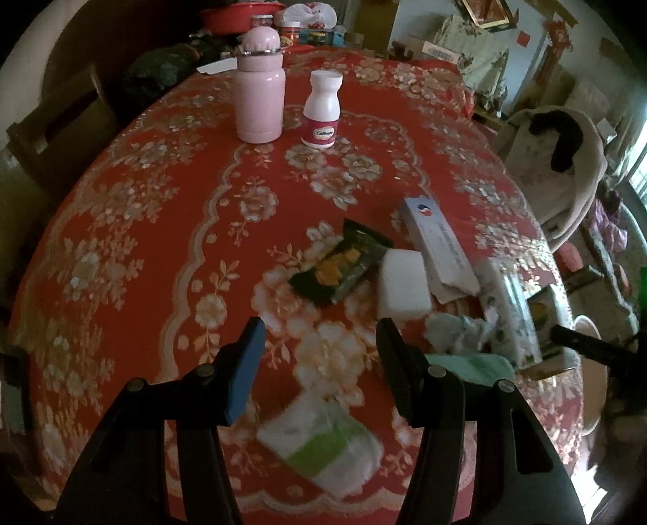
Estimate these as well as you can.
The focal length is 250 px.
farther target (the point at (519, 171), the point at (426, 190)) ... The point at (519, 171).
camera-to-point at (409, 283) distance ... 7.6 inches.
viewer distance to the point at (294, 84) ... 18.6 inches.
deeper object, the point at (373, 308) vs the point at (301, 93) ... The point at (301, 93).
